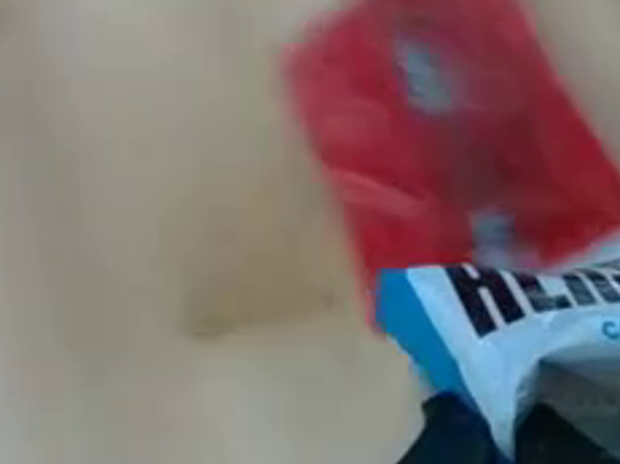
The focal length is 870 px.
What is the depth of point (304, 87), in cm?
21.8
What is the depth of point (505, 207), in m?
0.188
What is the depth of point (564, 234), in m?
0.185
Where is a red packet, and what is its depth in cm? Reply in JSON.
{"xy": [476, 181], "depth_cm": 19.2}
